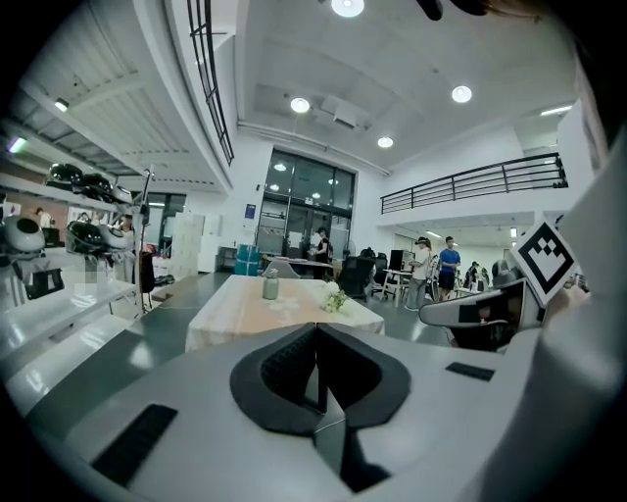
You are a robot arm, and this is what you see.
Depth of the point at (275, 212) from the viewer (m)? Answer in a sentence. The point at (275, 212) sits about 4.85 m away.
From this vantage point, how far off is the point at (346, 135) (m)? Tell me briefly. Maybe 4.80 m.
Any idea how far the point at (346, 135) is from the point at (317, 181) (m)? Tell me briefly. roughly 2.16 m
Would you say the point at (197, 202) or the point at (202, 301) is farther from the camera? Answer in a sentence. That would be the point at (197, 202).
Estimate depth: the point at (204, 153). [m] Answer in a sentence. It's 1.96 m away.
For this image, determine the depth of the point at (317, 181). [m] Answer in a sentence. The point at (317, 181) sits about 5.48 m away.
